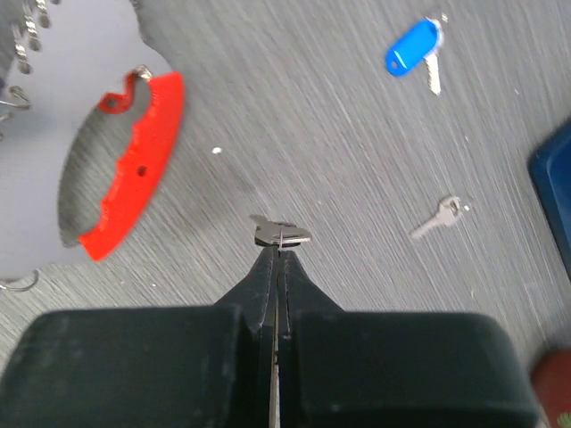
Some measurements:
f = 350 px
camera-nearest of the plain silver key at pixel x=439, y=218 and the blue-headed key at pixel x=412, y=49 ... the blue-headed key
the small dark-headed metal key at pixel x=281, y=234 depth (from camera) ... 0.15 m
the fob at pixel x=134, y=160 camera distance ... 0.19 m
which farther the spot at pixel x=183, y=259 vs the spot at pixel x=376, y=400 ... the spot at pixel x=183, y=259
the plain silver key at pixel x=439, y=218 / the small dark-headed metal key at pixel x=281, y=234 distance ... 0.19 m
